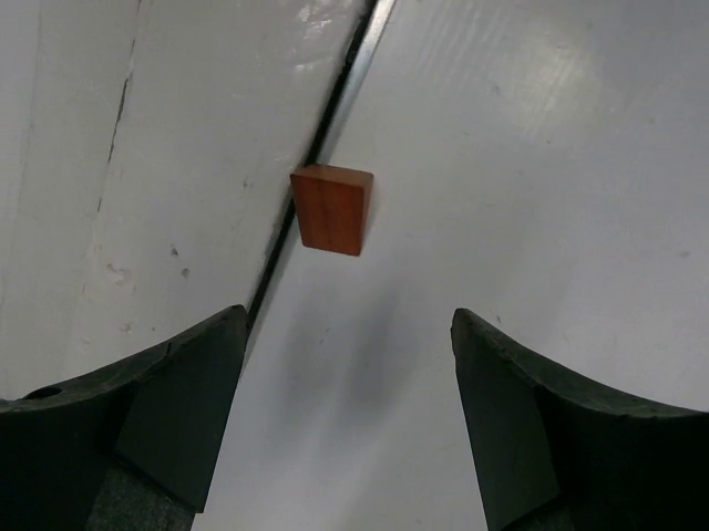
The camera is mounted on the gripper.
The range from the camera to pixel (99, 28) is 7.8 in.
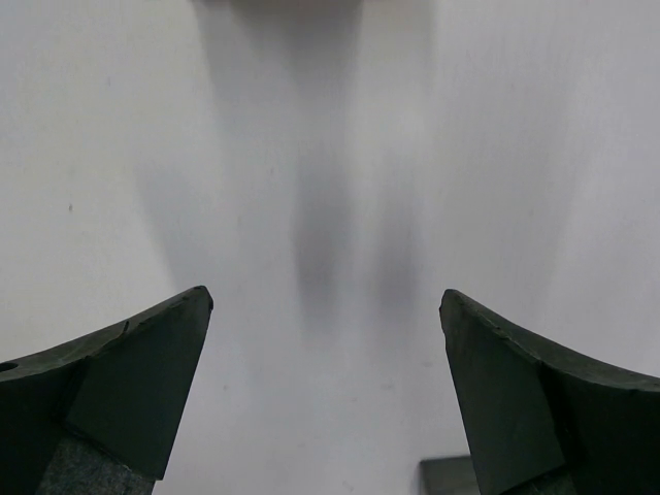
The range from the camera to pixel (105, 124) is 7.7 in.
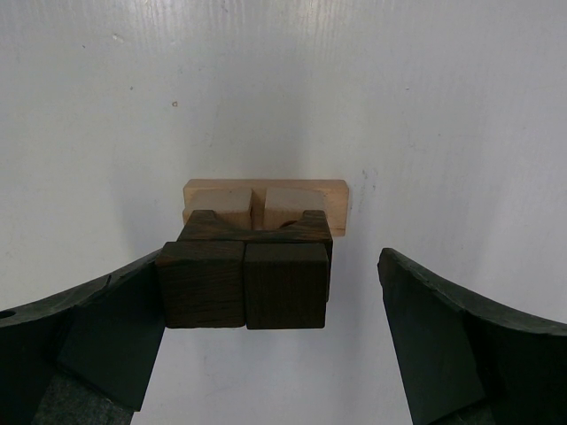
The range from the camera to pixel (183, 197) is 7.4 in.
